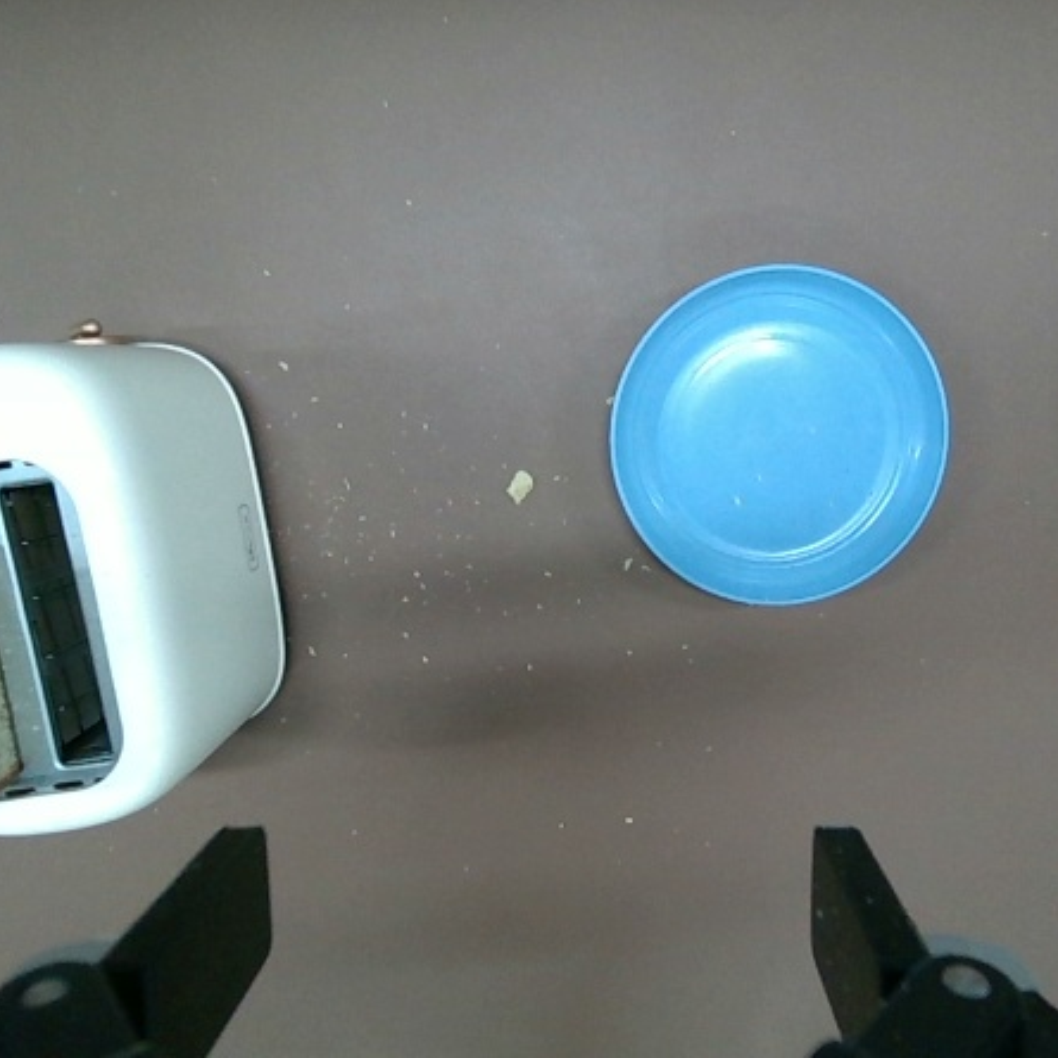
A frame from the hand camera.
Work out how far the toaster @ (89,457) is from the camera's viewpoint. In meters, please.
0.394
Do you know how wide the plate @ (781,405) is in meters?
0.196
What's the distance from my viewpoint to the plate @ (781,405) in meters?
0.547
